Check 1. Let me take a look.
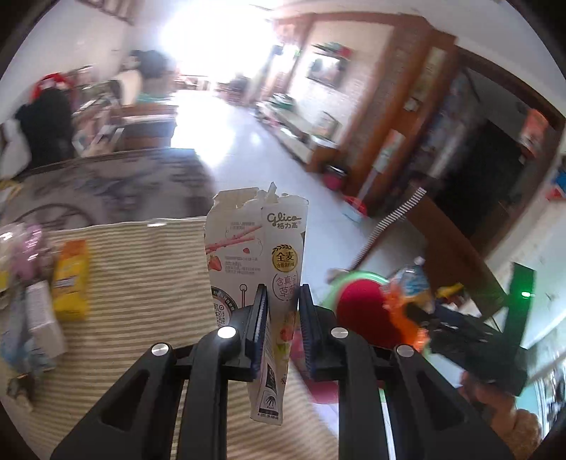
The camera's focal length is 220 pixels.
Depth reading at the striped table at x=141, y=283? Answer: That's 0.28 metres.
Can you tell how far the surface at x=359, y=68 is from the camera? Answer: That's 1.94 metres.
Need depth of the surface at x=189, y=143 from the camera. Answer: Estimated at 2.20 metres.
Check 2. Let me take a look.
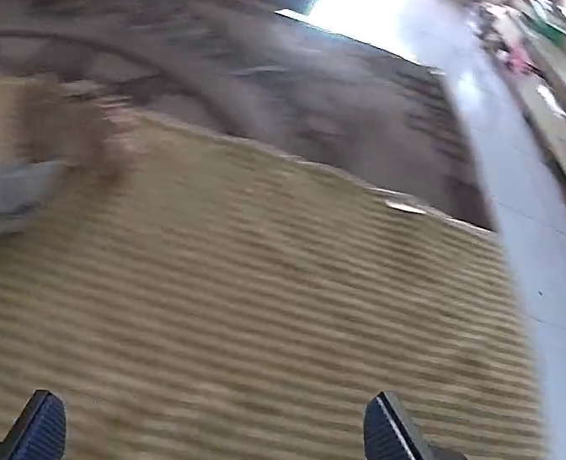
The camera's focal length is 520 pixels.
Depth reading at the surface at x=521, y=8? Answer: Somewhere near 3.36 metres.
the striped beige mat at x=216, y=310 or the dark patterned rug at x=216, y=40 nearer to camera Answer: I'd say the striped beige mat.
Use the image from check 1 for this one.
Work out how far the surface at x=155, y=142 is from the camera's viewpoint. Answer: I'd say 1.62 metres.
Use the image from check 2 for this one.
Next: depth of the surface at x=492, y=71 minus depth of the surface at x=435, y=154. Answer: The surface at x=492, y=71 is farther by 2.77 metres.
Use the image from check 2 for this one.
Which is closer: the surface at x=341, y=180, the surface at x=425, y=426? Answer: Should be the surface at x=425, y=426.
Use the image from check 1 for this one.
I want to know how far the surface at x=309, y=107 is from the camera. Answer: Around 2.87 metres.
